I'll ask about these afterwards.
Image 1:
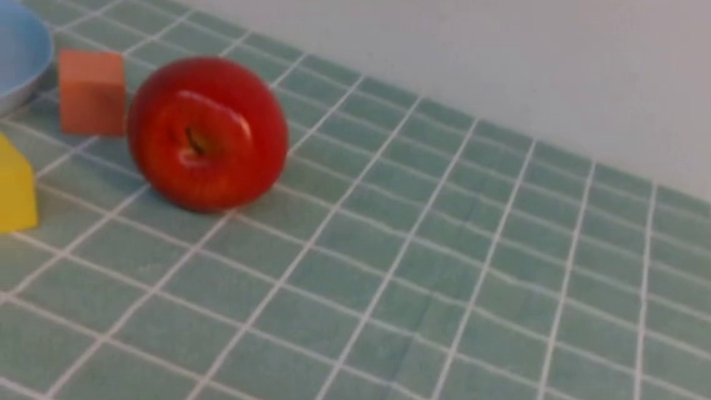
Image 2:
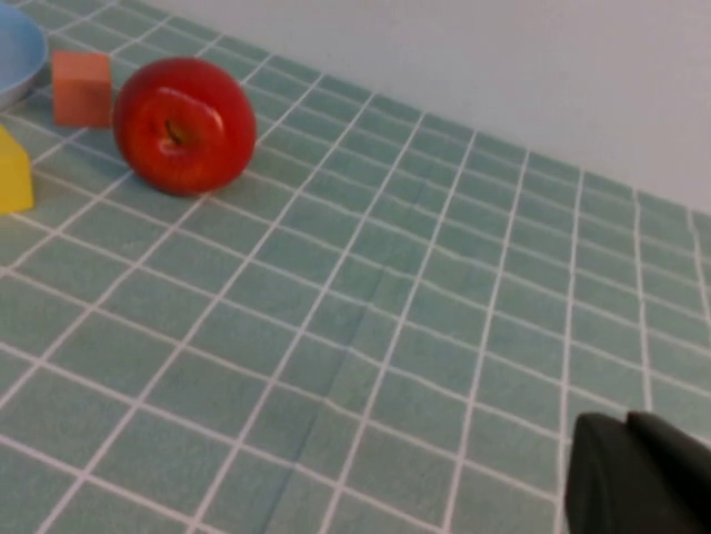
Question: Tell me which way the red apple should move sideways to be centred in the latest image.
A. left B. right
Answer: B

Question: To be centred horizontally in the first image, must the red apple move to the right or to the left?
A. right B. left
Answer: A

